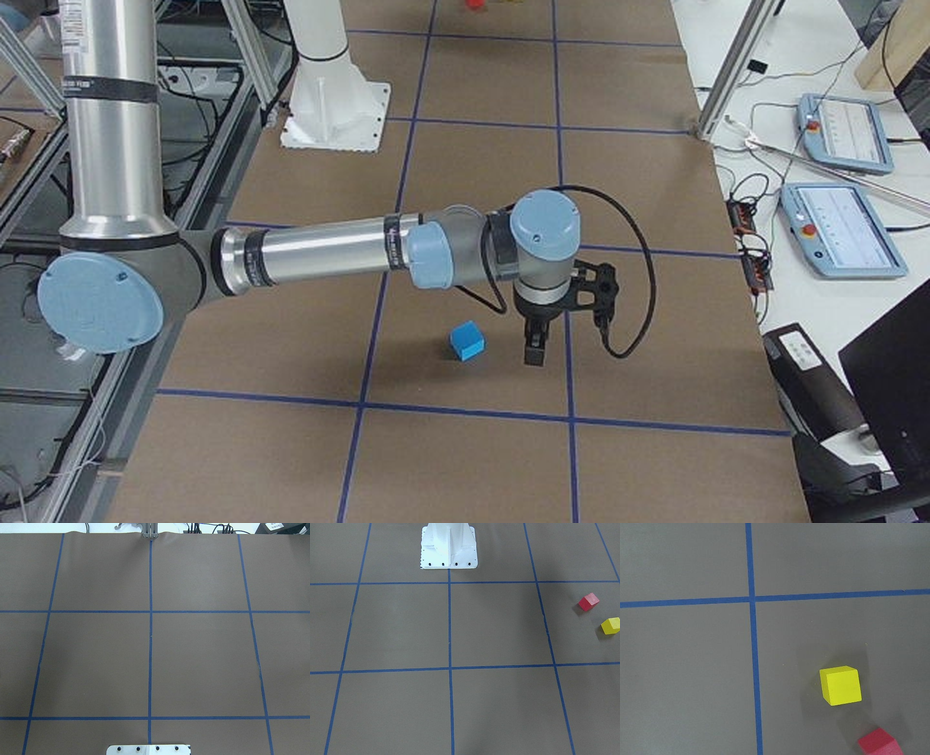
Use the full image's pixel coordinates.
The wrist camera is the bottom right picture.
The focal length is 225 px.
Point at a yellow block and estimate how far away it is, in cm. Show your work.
Pixel: (840, 686)
Edges: (821, 688), (859, 683)
Apparent size = sqrt((859 - 821)^2 + (688 - 683)^2) = 38 px
True size ≈ 6.4 cm
Depth = focal length * true size / apparent size = 225 * 6.4 / 38 = 37.9 cm
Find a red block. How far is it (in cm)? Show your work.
Pixel: (878, 743)
Edges: (858, 741), (896, 741)
Apparent size = 896 - 858 = 38 px
True size ≈ 6.3 cm
Depth = focal length * true size / apparent size = 225 * 6.3 / 38 = 37.3 cm
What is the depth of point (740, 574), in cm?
39.2
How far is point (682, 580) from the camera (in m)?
0.39
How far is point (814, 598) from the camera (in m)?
0.40
